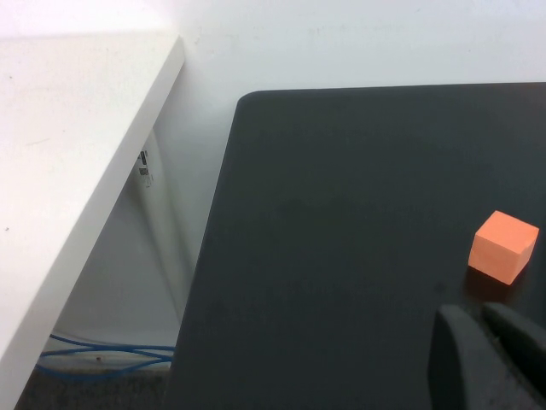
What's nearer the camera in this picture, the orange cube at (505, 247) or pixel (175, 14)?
orange cube at (505, 247)
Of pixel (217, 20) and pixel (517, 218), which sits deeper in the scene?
pixel (217, 20)
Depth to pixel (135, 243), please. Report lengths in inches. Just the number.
30.8
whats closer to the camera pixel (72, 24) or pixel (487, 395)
pixel (487, 395)
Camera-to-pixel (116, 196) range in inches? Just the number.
16.9
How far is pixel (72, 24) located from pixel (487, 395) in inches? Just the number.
24.8
